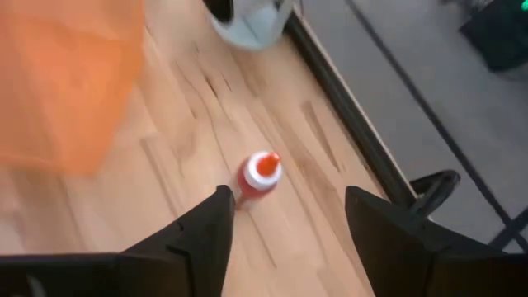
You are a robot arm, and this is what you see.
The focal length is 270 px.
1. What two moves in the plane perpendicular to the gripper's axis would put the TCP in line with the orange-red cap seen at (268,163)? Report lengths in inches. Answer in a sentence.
Aligning the claw with the orange-red cap seen at (268,163) in gripper coordinates takes 0.3 inches left and 0.9 inches down.
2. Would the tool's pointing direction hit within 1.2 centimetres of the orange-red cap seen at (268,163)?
No.
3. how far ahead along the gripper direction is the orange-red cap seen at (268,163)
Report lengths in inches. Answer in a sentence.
Along the tool axis, the orange-red cap seen at (268,163) sits beyond the tool tip by 3.4 inches.
